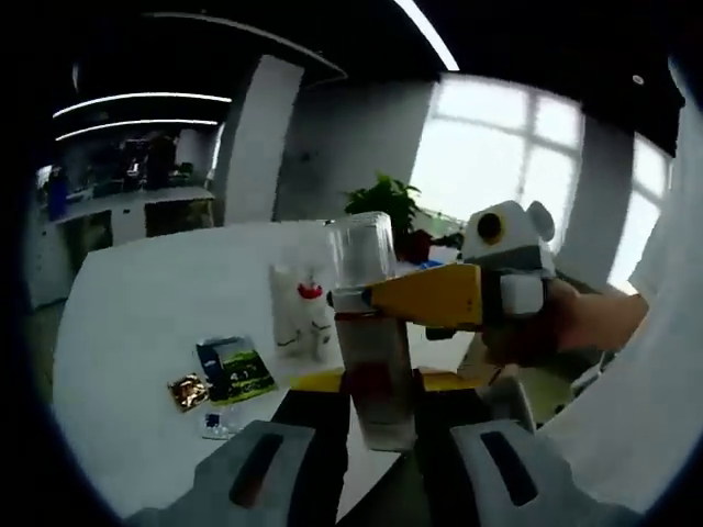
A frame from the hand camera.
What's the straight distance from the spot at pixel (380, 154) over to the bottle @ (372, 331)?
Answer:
2.76 metres
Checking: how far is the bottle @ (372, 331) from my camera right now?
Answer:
0.09 metres
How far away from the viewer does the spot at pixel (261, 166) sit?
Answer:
2.43 metres
